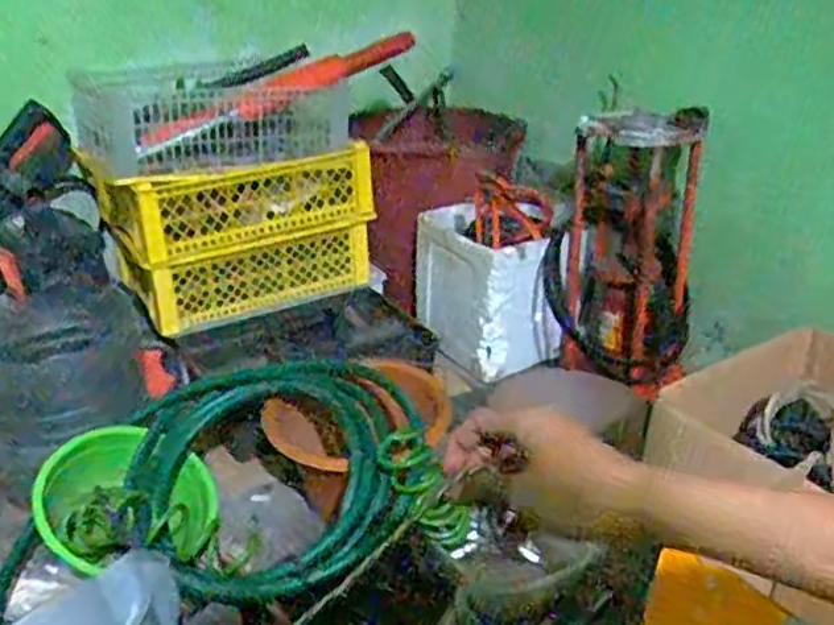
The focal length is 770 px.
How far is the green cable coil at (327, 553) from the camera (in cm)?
102.4
